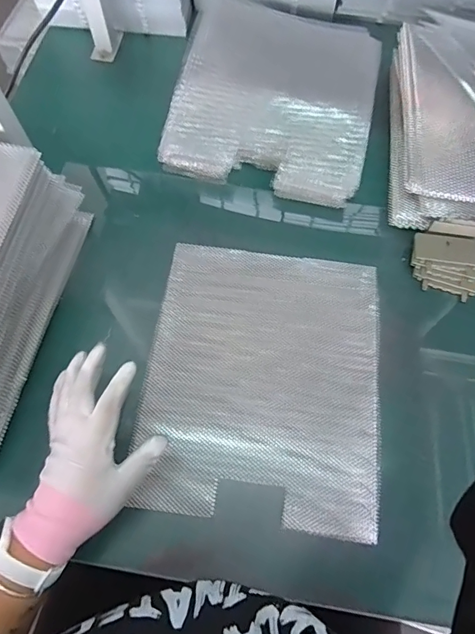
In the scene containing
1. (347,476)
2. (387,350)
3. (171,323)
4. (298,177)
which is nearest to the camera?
(347,476)

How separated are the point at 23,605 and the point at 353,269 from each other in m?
0.50

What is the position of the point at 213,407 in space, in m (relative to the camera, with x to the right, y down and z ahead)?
(-0.028, 0.107, 0.495)

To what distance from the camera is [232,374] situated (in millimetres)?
506

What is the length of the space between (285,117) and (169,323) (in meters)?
0.34

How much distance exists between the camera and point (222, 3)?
645mm

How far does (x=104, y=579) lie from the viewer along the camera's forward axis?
47.8cm

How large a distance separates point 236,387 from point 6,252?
28.8cm

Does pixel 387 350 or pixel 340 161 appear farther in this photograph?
pixel 387 350

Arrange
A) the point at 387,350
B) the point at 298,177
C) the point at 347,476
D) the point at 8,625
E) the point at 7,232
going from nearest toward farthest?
the point at 8,625
the point at 7,232
the point at 347,476
the point at 298,177
the point at 387,350

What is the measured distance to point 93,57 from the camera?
0.71 m

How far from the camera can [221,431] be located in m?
0.49

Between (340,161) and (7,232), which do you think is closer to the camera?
(7,232)

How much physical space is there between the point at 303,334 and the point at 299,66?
1.309 feet

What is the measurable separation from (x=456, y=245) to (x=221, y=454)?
0.41m

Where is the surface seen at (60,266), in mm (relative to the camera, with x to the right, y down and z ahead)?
(-223, -63, 526)

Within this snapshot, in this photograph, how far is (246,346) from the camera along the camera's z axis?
0.52 metres

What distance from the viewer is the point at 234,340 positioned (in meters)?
0.52

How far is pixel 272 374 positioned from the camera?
1.673 ft

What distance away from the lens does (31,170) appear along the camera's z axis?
0.44 meters

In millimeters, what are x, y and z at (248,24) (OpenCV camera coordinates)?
(17, -445, 629)

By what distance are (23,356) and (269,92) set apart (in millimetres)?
485
